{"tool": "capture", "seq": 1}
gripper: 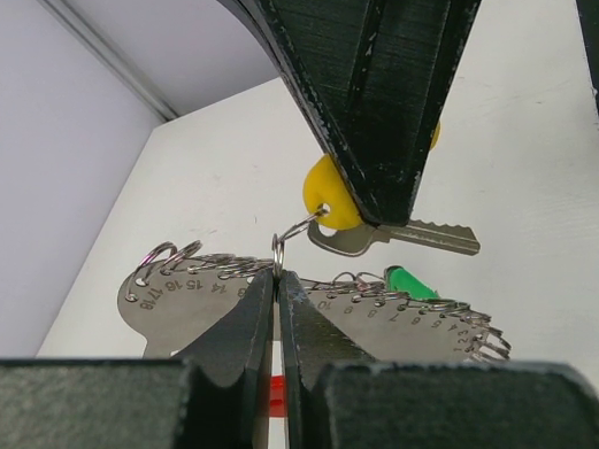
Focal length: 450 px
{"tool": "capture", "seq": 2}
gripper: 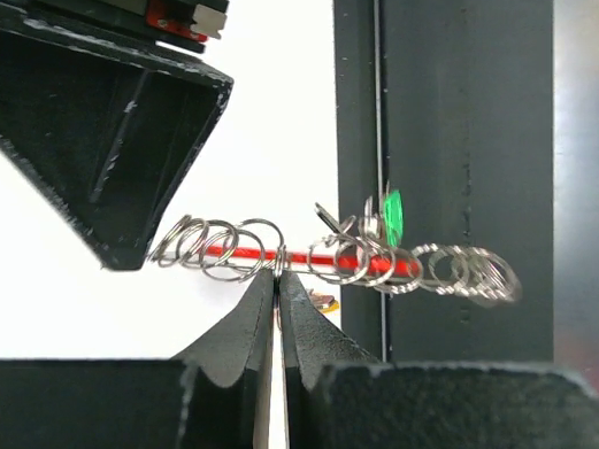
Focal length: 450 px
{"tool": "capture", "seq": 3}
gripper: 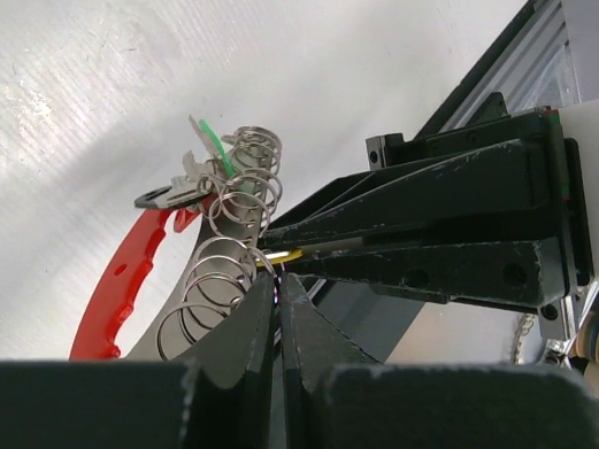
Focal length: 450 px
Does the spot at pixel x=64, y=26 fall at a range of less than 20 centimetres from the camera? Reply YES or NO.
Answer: NO
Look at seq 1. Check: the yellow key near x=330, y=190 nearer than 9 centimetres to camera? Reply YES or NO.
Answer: NO
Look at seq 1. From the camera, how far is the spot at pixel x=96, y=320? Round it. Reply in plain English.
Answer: The spot at pixel x=96, y=320 sits about 59 centimetres away.
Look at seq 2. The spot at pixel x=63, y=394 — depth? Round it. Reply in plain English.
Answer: Approximately 3 centimetres.
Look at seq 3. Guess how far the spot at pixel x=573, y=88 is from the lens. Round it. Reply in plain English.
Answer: About 70 centimetres.
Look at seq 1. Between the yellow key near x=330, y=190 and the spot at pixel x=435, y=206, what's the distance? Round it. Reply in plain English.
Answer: Roughly 30 centimetres in a straight line.
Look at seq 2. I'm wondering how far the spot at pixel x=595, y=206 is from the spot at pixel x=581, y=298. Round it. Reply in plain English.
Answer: ~7 centimetres
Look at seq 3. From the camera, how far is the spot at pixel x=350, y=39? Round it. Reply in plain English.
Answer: Roughly 40 centimetres from the viewpoint.
